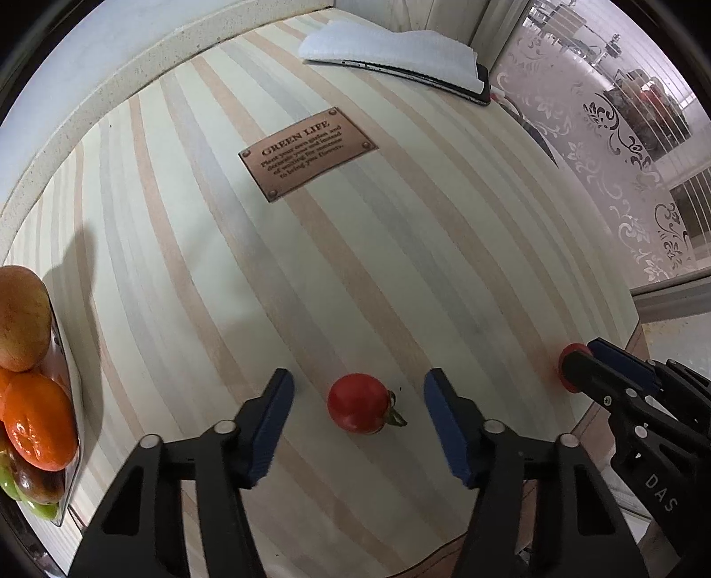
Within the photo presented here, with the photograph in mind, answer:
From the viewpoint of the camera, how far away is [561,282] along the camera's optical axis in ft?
0.502

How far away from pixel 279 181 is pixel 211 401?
5.12 inches

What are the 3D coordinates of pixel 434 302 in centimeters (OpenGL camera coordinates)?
(4.2, -0.7, -14.2)

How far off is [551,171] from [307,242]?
0.211 metres

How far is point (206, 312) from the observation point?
131 mm

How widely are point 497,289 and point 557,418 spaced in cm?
10.4

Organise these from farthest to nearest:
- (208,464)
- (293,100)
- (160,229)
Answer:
(293,100)
(160,229)
(208,464)

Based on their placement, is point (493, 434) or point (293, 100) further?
point (293, 100)

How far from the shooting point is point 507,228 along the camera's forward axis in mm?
156

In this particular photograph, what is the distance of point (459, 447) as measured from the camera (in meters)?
0.070

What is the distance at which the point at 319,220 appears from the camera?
0.478ft

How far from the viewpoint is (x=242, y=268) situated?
13.7cm

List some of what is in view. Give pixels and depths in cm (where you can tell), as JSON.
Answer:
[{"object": "glass dish", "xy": [56, 361]}, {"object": "apple", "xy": [20, 318]}, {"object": "green stem", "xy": [393, 418], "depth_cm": 12.0}, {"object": "tomato", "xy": [563, 364], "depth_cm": 12.7}]

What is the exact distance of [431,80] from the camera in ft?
0.557

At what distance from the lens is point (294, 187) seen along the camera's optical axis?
0.488ft

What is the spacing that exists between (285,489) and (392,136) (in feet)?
0.738

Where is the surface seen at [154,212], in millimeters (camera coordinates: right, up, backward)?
(-133, 52, -140)

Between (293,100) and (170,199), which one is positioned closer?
(170,199)
